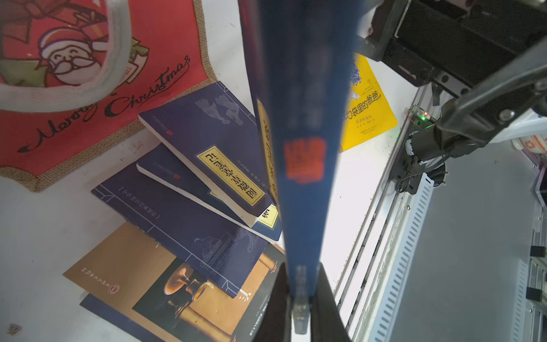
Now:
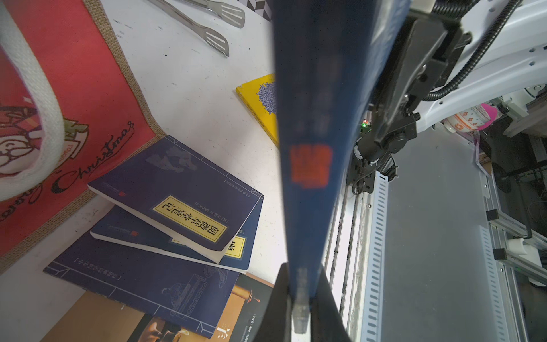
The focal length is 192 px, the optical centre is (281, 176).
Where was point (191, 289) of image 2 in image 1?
[222, 245]
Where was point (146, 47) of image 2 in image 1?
out of view
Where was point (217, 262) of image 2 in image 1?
[250, 225]
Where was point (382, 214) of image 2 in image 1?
[419, 219]
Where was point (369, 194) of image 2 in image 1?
[411, 195]
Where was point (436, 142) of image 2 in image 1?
[497, 156]
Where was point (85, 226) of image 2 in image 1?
[130, 157]
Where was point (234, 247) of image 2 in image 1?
[267, 215]
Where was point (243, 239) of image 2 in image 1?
[277, 210]
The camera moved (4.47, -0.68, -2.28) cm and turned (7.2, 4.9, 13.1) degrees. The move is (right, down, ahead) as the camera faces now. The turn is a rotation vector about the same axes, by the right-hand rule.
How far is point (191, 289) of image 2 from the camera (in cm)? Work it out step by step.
Same point in image 1: (222, 245)
Lens distortion: small, but non-square pixels can throw off triangulation
Depth ≈ 24.3 cm
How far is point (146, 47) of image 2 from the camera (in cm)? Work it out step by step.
Same point in image 1: out of view, so can't triangulate
Depth ≈ 37.4 cm
